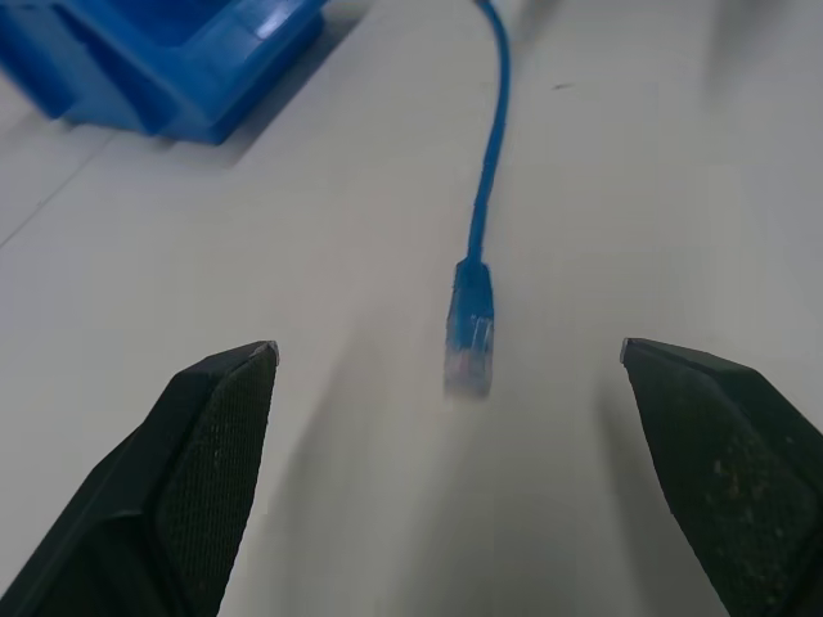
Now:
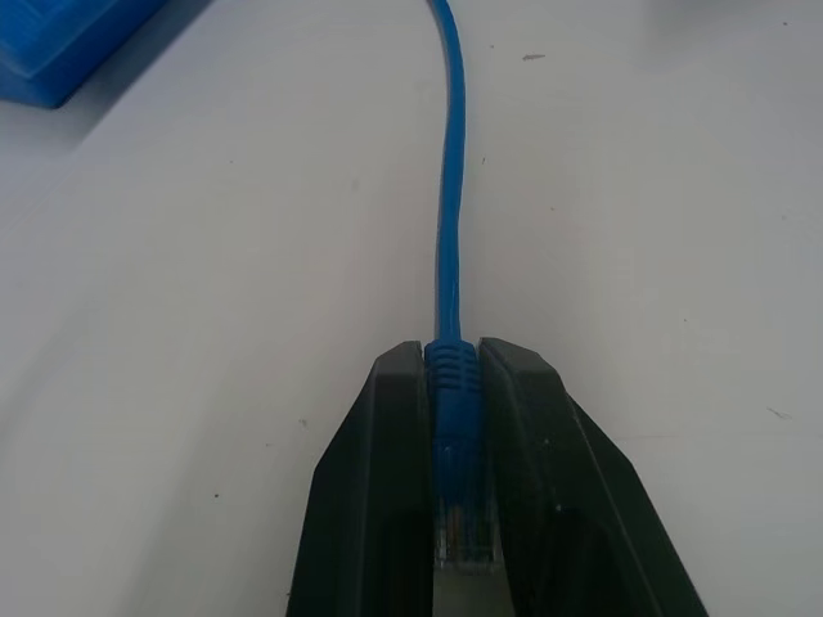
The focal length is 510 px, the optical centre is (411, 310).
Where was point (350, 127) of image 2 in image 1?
[418, 149]
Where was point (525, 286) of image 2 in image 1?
[536, 259]
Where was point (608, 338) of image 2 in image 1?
[597, 296]
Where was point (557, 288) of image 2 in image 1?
[561, 260]
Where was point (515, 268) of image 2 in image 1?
[530, 246]
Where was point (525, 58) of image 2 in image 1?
[559, 88]
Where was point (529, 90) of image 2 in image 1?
[559, 113]
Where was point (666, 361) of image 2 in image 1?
[642, 313]
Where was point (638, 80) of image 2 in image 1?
[653, 99]
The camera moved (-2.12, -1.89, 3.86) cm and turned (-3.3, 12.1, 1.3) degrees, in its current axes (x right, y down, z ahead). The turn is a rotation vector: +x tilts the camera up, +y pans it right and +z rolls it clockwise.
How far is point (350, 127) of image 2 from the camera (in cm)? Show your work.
Same point in image 1: (418, 149)
Lens distortion: small
With the camera's turn undone = (418, 149) rotated by (3.3, -12.1, -1.3) degrees = (304, 113)
Shift in x = 304 − 350 = -46 px
Pixels from centre = 304 − 411 = -107 px
Depth = (focal length × move right − pixels from centre × move ahead) ÷ shift = (510 × (-2.12) − (-107) × 3.86) ÷ (-46) = (-1081.2 − (-413.02)) ÷ (-46) = -668.18 ÷ (-46) = 14.5 cm
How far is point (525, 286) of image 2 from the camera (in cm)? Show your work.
Same point in image 1: (536, 259)
Lens distortion: small
With the camera's turn undone = (536, 259) rotated by (3.3, -12.1, -1.3) degrees = (425, 229)
Shift in x = 425 − 525 = -100 px
Pixels from centre = 425 − 411 = 14 px
Depth = (focal length × move right − pixels from centre × move ahead) ÷ shift = (510 × (-2.12) − 14 × 3.86) ÷ (-100) = (-1081.2 − 54.04) ÷ (-100) = -1135.24 ÷ (-100) = 11.4 cm
